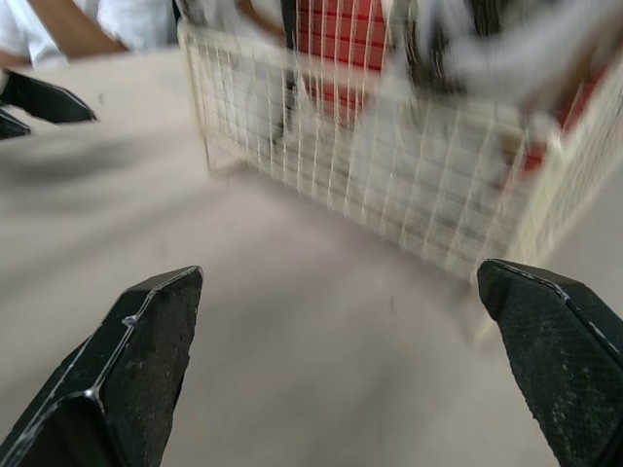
- lens-to-point (21,43) distance: 86.8 cm
- lens-to-point (328,261) distance: 23.0 cm
- lens-to-point (400,285) distance: 21.4 cm
- lens-to-point (256,259) distance: 23.2 cm
- lens-to-point (535,276) distance: 7.9 cm
